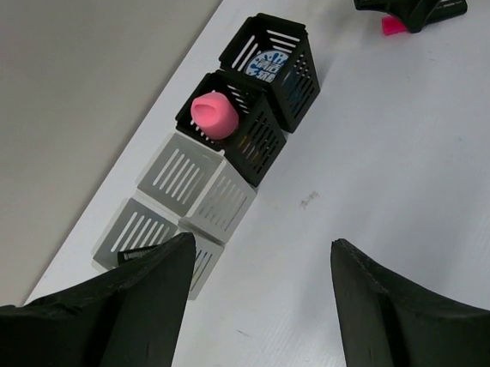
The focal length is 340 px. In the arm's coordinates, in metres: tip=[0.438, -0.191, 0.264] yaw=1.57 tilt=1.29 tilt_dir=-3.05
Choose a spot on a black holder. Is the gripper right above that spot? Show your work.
Black holder: at (290, 86)
Where the gripper would land: (336, 305)
Error right in the picture ~ -0.027 m
Error up in the picture ~ 0.239 m
Picture right, in the arm's axes = (cos(yaw), sin(yaw)) = (cos(1.57), sin(1.57)) = (0.001, 1.000)
Picture up, in the arm's axes = (-sin(yaw), cos(yaw)) = (-1.000, 0.001)
Move = error right * picture right + error up * picture up = -0.027 * (0.001, 1.000) + 0.239 * (-1.000, 0.001) = (-0.239, -0.027) m
Target = tip + move = (0.438, -0.191) + (-0.239, -0.027) = (0.199, -0.218) m
Length of the move = sqrt((-0.239)**2 + (-0.027)**2) = 0.241 m
Lined up (within 0.02 m)? 0.241 >= 0.02, so no
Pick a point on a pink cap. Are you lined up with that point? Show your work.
Pink cap: at (214, 114)
Where the gripper would land: (336, 305)
Error right in the picture ~ -0.092 m
Error up in the picture ~ 0.173 m
Picture right, in the arm's axes = (cos(yaw), sin(yaw)) = (cos(1.57), sin(1.57)) = (0.001, 1.000)
Picture up, in the arm's axes = (-sin(yaw), cos(yaw)) = (-1.000, 0.001)
Move = error right * picture right + error up * picture up = -0.092 * (0.001, 1.000) + 0.173 * (-1.000, 0.001) = (-0.173, -0.092) m
Target = tip + move = (0.438, -0.191) + (-0.173, -0.092) = (0.265, -0.283) m
Length of the move = sqrt((-0.173)**2 + (-0.092)**2) = 0.196 m
Lined up (within 0.02 m)? 0.196 >= 0.02, so no
